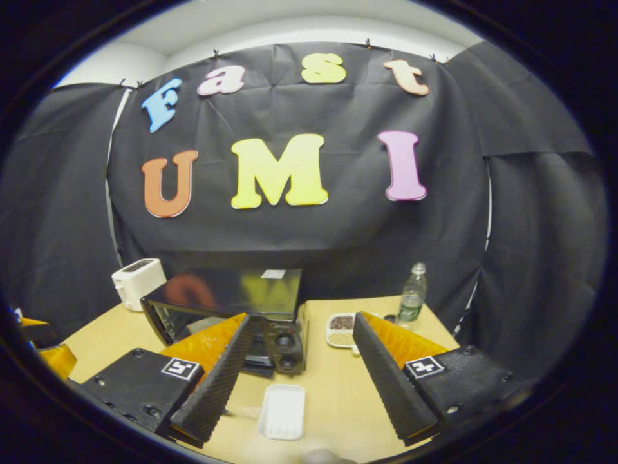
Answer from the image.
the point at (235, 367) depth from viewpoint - 4 in
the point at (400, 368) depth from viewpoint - 3 in
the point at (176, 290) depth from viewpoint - 15 in
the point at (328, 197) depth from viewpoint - 28 in
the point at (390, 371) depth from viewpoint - 3 in
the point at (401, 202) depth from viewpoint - 27 in
